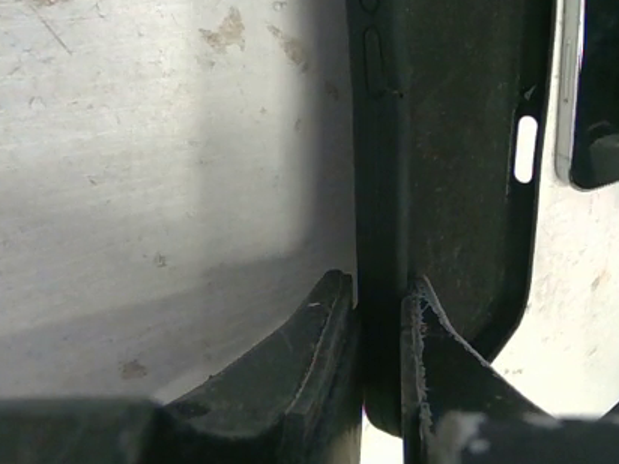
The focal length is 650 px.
(1) Report the depth value at the point at (137, 308). [metres] Number only.
Solution: 0.132
(2) Who is nearer to the camera, the point at (35, 347) or the point at (468, 83)?
Solution: point at (35, 347)
(3) Is the point at (12, 349) more than 0.05 meters from where the picture was taken? Return a boolean.
Solution: true
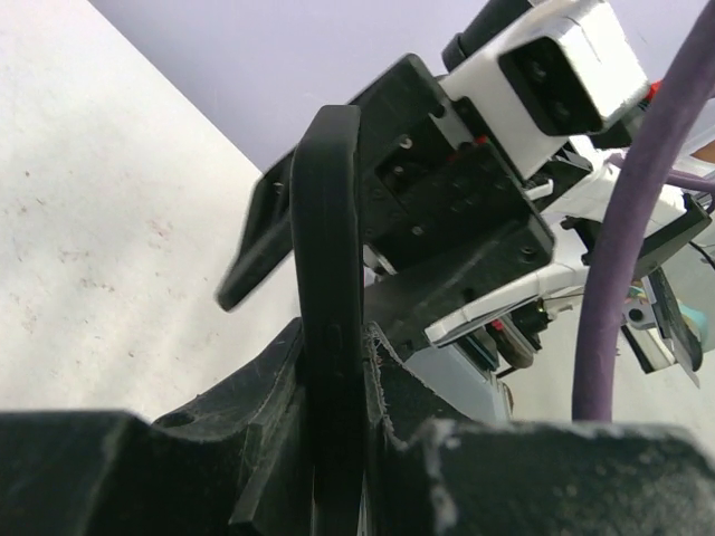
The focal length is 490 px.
(4) Report the depth value at the point at (134, 497). [metres] Number only.
Solution: 0.036
(5) Who is nearer to the camera, the point at (363, 412) or the point at (103, 357)?
Solution: point at (363, 412)
(6) Is the point at (54, 359) more than 0.6 meters from where the picture was taken? Return a boolean.
Solution: false
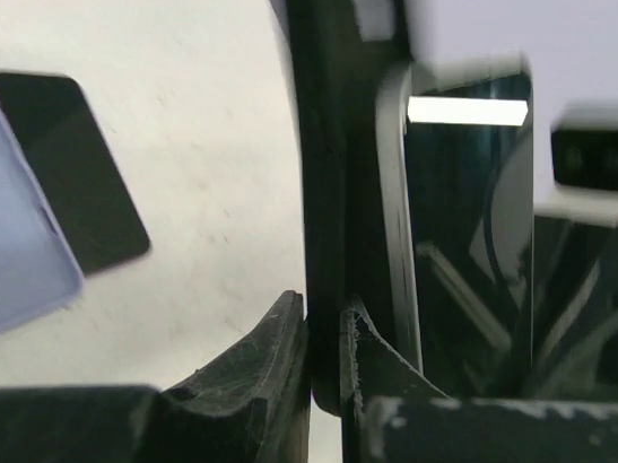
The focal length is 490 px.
(7) Report the depth value at the point at (44, 254). [metres] Number only.
Solution: 0.320
(8) Who is nearer to the camera, the point at (520, 32) or the point at (42, 350)?
Solution: point at (42, 350)
(9) Is the point at (558, 3) more than 0.3 meters from where the picture was taken? Return a boolean.
Solution: true
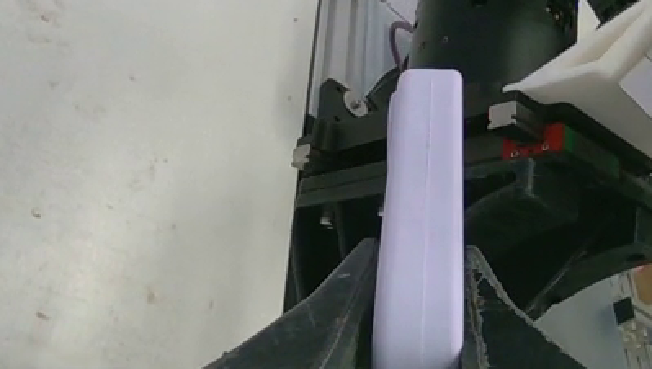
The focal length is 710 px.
(10) Report the depth value at the point at (41, 330). [metres] Number only.
Solution: 0.412
(11) Who is nearer to the camera, the point at (324, 315) or the point at (644, 356)?
Solution: point at (324, 315)
(12) Is the point at (647, 44) more than 0.058 meters from where the picture was taken? Return a boolean.
Solution: true
